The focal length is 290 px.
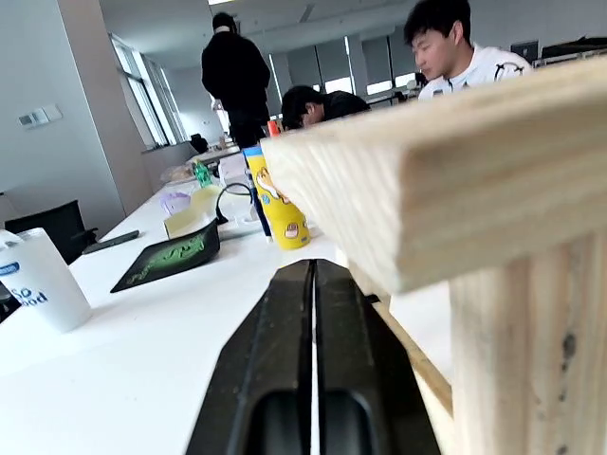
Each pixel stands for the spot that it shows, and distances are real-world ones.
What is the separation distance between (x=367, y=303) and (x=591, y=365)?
56mm

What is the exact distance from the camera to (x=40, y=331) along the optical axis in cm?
50.1

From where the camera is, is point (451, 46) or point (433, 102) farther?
point (451, 46)

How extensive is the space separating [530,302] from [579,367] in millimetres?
27

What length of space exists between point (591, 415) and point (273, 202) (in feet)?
1.611

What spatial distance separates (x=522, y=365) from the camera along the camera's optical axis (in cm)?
6.7

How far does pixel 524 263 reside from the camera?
0.180 ft

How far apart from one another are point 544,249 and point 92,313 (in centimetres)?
63.9

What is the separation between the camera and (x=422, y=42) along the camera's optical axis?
3.189ft

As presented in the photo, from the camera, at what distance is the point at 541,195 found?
0.166 ft

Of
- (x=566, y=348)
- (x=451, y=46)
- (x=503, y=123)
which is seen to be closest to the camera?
(x=503, y=123)

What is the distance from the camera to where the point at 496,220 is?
51mm

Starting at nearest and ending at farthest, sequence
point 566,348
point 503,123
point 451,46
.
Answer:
point 503,123
point 566,348
point 451,46

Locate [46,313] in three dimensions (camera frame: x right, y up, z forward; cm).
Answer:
(-41.5, -10.2, 45.2)

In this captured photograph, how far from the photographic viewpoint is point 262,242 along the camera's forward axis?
0.641 metres

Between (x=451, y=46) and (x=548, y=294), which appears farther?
(x=451, y=46)

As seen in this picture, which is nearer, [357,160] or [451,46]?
[357,160]

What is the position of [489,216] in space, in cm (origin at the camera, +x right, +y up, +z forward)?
(3.1, 0.6, 5.0)

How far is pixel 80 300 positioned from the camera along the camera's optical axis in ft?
1.597

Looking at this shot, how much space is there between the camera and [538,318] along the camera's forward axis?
0.062 m

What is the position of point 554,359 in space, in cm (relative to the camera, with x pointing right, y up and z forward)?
(5.7, -2.6, 6.7)

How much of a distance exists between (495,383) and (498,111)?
5.9 centimetres

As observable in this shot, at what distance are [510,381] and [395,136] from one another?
2.49 inches
